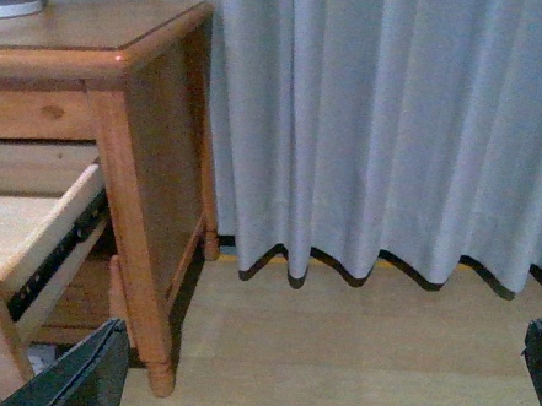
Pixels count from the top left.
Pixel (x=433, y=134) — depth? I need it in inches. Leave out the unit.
32.3
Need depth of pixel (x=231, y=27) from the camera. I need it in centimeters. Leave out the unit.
74.9
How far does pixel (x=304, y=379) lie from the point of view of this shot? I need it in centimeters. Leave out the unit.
76.1
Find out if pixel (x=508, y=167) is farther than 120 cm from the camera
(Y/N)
N.
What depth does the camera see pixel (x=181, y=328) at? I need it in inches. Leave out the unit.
33.9
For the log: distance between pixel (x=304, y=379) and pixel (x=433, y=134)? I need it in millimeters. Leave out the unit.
457
